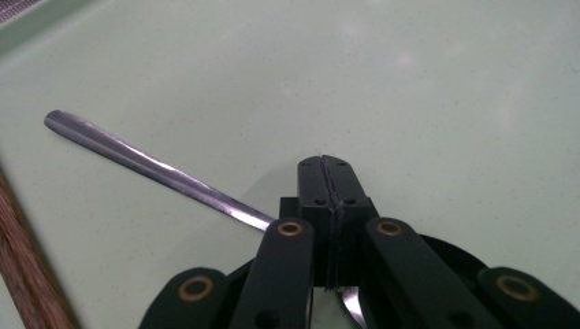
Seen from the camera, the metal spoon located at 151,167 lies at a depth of 123 millimetres.
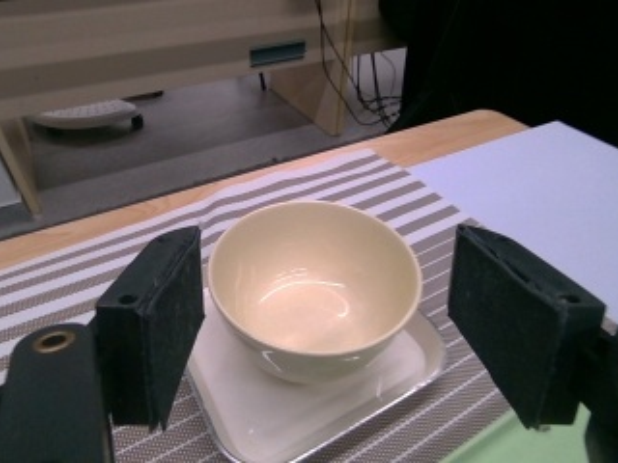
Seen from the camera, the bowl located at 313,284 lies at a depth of 304 millimetres.
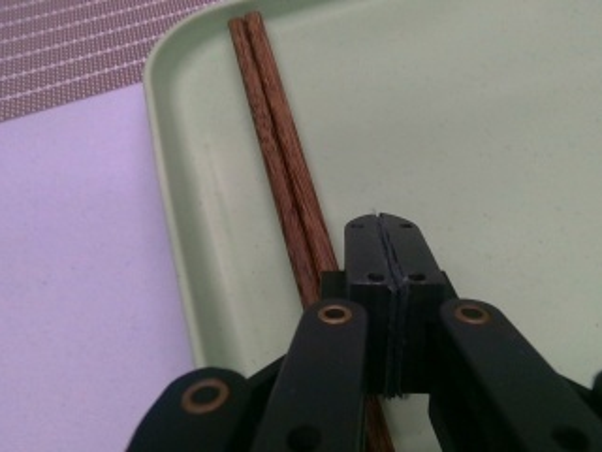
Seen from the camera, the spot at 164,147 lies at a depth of 134 millimetres.
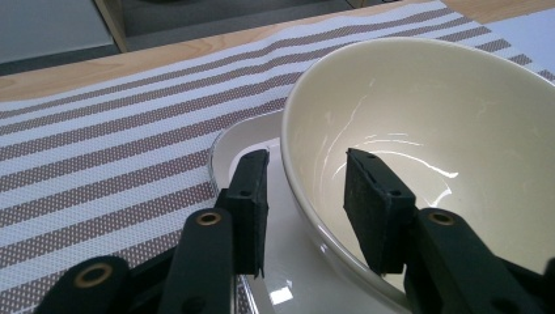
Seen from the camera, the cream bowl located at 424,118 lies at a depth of 148 millimetres.
